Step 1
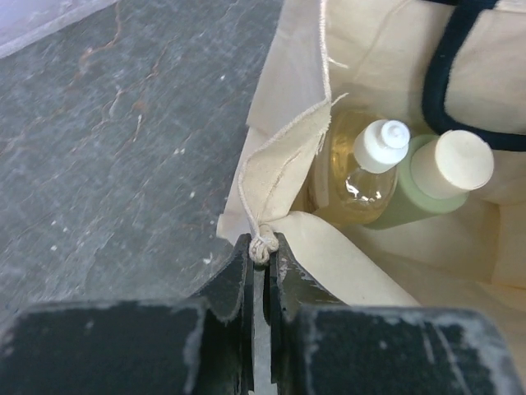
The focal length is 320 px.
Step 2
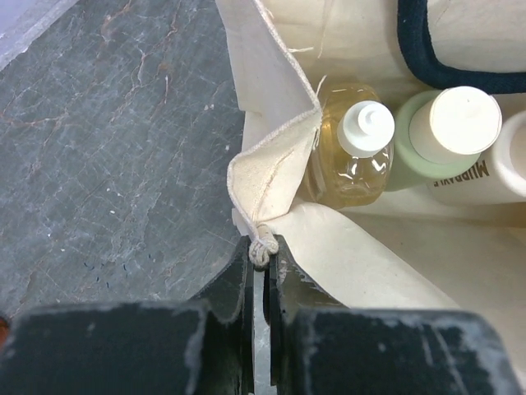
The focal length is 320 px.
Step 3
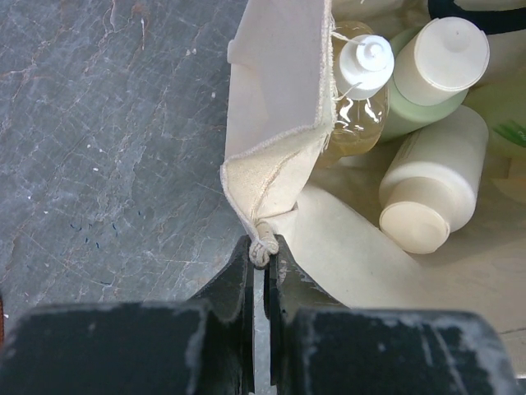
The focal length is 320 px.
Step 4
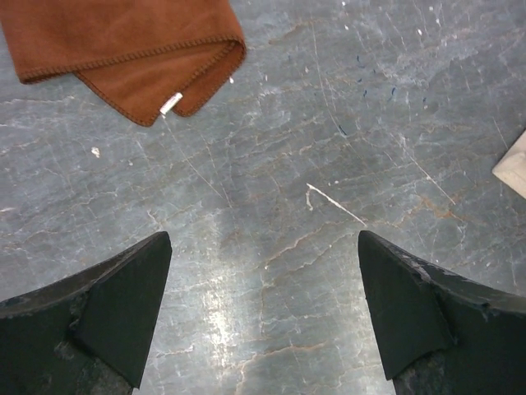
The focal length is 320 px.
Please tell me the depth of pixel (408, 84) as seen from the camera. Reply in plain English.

The camera sees pixel (408, 84) at a depth of 30.9cm.

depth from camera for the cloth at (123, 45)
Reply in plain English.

The estimated depth of the cloth at (123, 45) from the camera is 29.0cm.

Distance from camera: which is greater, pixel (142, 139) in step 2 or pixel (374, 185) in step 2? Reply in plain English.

Between pixel (142, 139) in step 2 and pixel (374, 185) in step 2, the more distant from the lens is pixel (142, 139) in step 2.

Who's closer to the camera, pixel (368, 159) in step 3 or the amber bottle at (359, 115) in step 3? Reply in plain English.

Pixel (368, 159) in step 3 and the amber bottle at (359, 115) in step 3 differ in depth, and the closer of them is the amber bottle at (359, 115) in step 3.

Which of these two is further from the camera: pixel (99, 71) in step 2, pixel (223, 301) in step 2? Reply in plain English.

When pixel (99, 71) in step 2 and pixel (223, 301) in step 2 are compared by camera distance, the farther is pixel (99, 71) in step 2.

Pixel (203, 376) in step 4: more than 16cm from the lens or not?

Yes.

